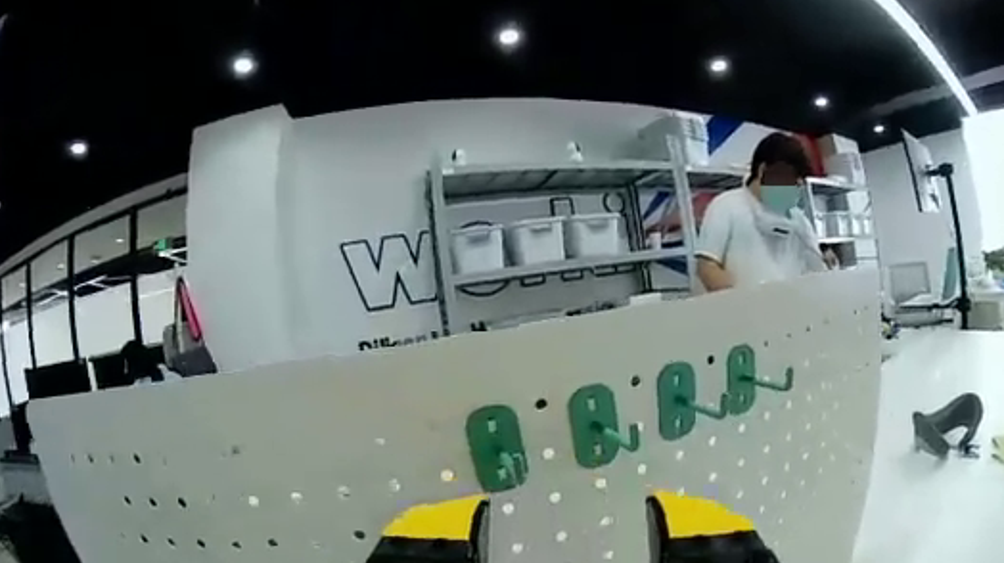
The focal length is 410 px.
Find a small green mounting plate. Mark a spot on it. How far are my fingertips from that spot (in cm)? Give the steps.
Where the fingertips would meet: pixel (551, 465), depth ≈ 12.4 cm
Small green mounting plate: pixel (493, 426), depth ≈ 18.1 cm
Ahead = object depth − fingertip depth = 18.1 − 12.4 = 5.7 cm
Right of the fingertips ≈ -2.8 cm
Down from the fingertips ≈ 0.3 cm
Total distance = √(ahead² + right² + down²) = √(5.7² + (-2.8)² + 0.3²) = 6.4 cm
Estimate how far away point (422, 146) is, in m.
2.481
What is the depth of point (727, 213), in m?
1.449
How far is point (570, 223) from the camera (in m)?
2.218
